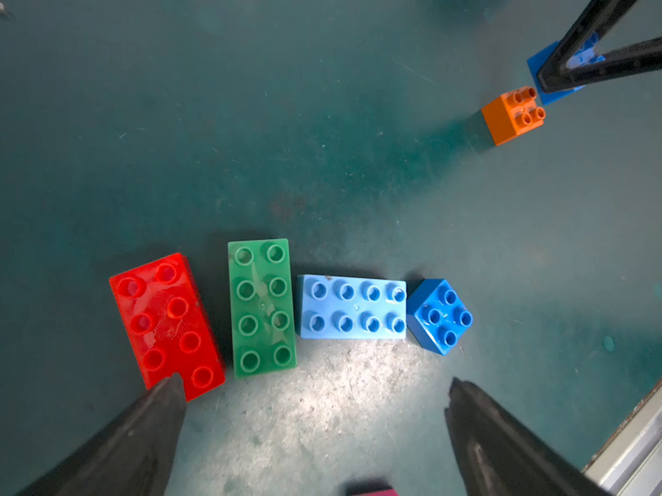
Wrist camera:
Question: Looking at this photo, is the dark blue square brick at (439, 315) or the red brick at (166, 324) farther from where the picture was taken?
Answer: That's the dark blue square brick.

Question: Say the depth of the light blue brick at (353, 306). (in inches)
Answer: Around 6.1 inches.

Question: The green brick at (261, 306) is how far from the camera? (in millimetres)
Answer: The depth is 139 millimetres.

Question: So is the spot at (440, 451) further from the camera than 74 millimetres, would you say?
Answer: Yes.

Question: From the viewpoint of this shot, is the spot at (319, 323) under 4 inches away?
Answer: No.

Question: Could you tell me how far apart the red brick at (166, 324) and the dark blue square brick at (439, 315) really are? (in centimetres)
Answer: Best guess: 14.6 centimetres.

